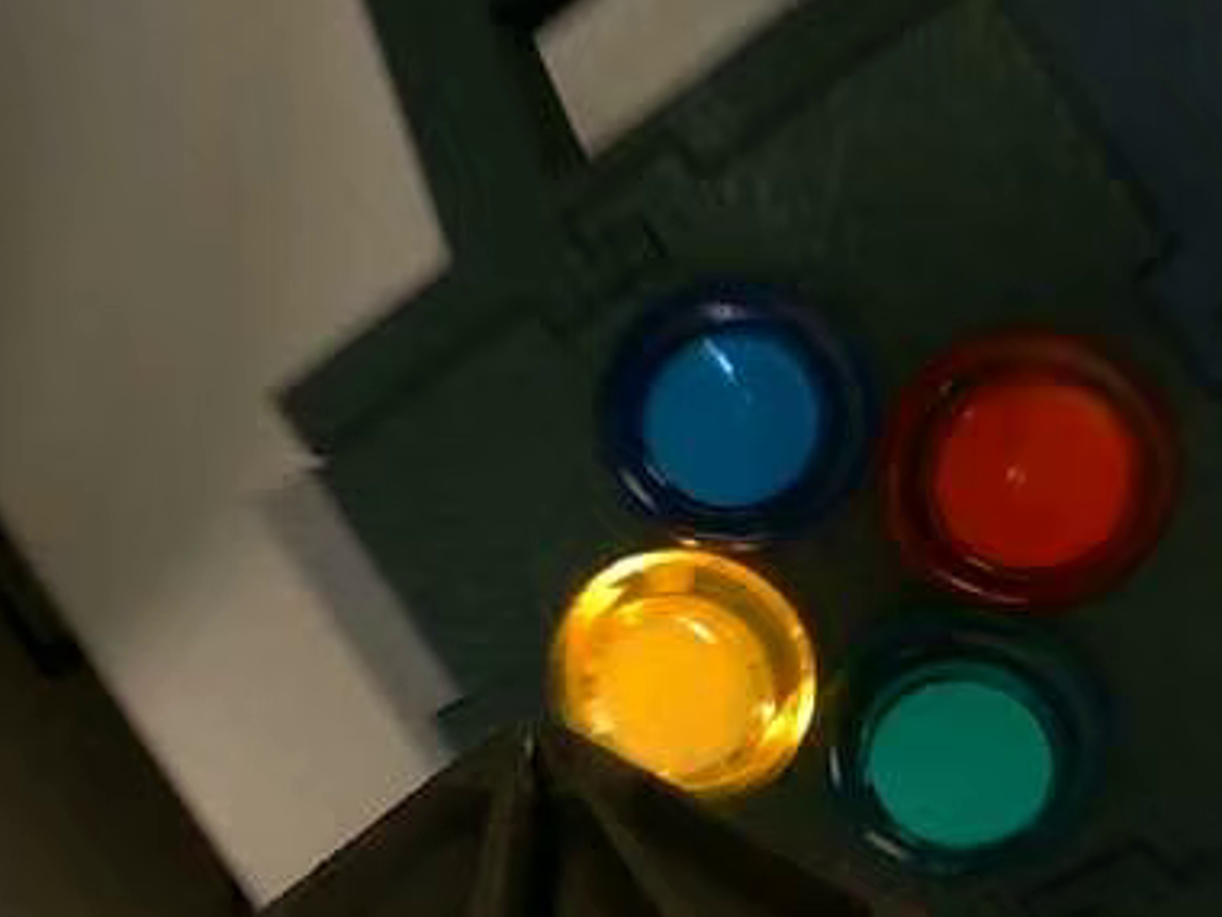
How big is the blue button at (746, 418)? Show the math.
Real size: about 2.1 cm
Edges: (644, 418), (824, 418)
Apparent size = 824 - 644 = 180 px
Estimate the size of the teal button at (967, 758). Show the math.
Real size: about 2.1 cm
Edges: (878, 803), (1042, 721)
Apparent size = sqrt((1042 - 878)^2 + (803 - 721)^2) = 183 px
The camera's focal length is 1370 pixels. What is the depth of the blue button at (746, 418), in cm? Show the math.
Depth = focal length * real size / apparent size = 1370 * 2.1 / 180 = 16.0 cm
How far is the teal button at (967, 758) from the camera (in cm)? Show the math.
Depth = focal length * real size / apparent size = 1370 * 2.1 / 183 = 15.7 cm
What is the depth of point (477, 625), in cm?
18.9
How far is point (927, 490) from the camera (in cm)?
15.7
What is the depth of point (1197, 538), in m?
0.155
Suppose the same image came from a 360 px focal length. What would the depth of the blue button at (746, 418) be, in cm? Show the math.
Depth = focal length * real size / apparent size = 360 * 2.1 / 180 = 4.2 cm
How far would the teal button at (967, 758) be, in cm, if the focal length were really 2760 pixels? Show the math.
Depth = focal length * real size / apparent size = 2760 * 2.1 / 183 = 31.7 cm
